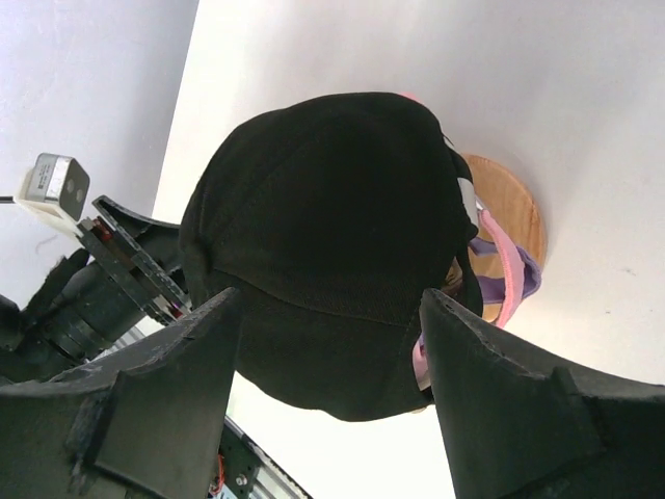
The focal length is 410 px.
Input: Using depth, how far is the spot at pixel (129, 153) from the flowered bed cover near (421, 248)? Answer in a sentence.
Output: I can't answer that: there isn't a flowered bed cover in the photo.
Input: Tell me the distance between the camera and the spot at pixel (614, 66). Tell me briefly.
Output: 29.6 cm, roughly.
